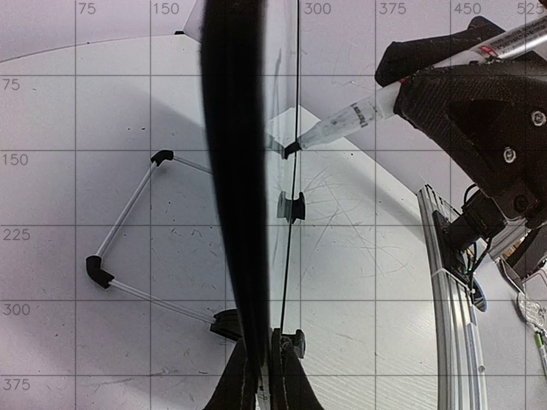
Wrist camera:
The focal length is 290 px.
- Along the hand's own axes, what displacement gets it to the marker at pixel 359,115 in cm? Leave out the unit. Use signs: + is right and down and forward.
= 3.0, -7.4, 2.9
